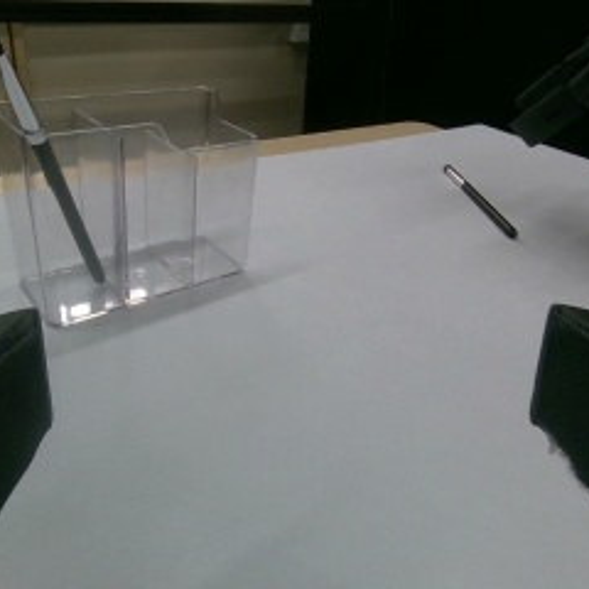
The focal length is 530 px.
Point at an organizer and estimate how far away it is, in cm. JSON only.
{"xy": [155, 160], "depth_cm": 26.0}
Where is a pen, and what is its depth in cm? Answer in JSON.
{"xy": [452, 175], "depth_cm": 51.4}
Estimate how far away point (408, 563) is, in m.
0.183
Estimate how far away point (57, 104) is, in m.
0.273
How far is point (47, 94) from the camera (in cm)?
143.9
